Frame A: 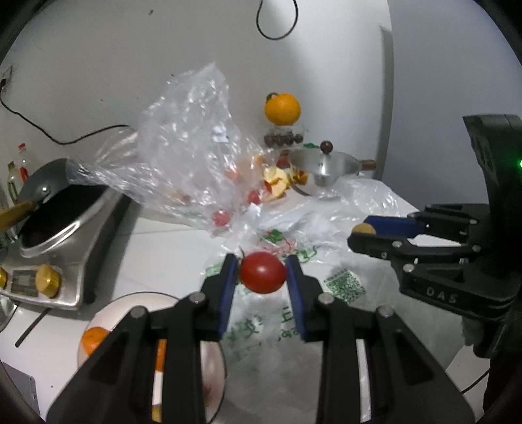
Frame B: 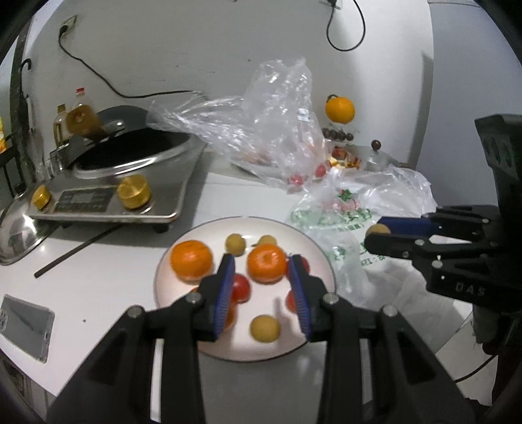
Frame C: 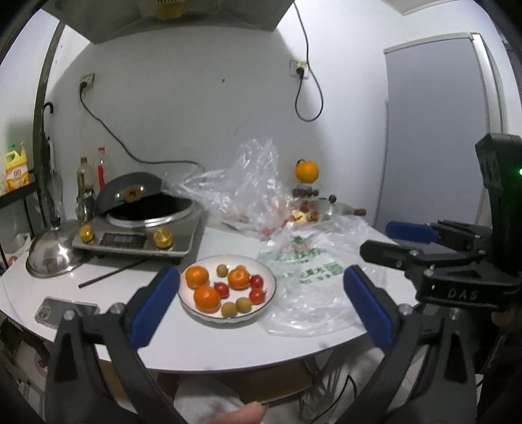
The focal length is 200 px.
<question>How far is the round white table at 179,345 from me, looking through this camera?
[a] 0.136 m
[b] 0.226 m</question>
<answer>b</answer>
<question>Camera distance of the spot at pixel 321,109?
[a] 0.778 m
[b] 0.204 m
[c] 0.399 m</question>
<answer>a</answer>
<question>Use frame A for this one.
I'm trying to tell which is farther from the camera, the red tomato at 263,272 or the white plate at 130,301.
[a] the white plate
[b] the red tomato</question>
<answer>a</answer>
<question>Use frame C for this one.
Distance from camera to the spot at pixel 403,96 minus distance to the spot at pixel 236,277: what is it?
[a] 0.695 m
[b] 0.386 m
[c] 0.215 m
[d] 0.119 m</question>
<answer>c</answer>
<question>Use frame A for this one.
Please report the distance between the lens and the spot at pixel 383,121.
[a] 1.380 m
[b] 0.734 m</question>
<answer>b</answer>
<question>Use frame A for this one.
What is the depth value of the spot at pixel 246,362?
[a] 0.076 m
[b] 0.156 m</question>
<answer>b</answer>
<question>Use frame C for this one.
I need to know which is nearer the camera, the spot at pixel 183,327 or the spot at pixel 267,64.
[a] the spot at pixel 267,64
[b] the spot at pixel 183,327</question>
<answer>b</answer>
